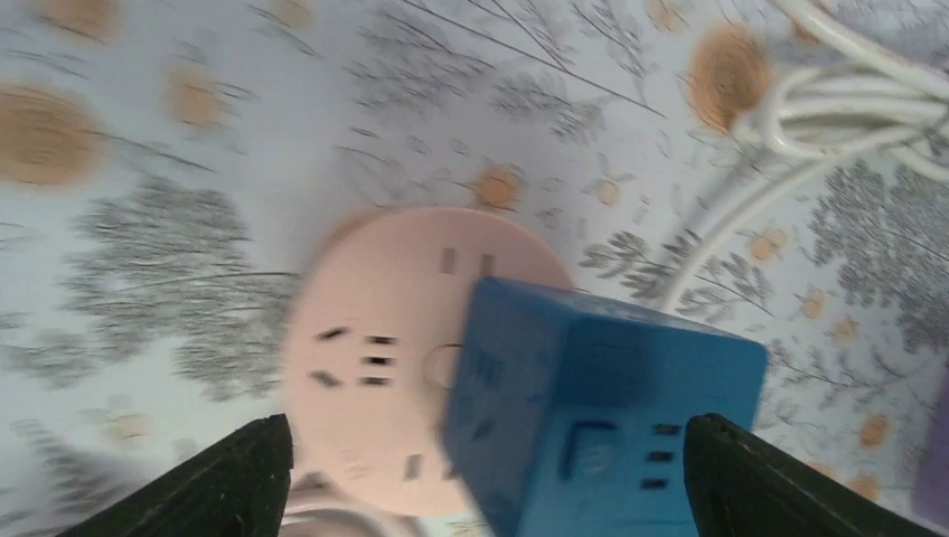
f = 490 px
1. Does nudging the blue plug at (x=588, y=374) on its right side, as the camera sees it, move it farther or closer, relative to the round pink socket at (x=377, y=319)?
Closer
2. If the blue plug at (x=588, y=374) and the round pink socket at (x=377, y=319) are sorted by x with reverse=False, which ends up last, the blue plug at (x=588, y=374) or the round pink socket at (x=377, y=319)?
The blue plug
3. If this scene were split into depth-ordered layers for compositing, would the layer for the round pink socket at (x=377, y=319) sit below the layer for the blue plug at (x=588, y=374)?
Yes
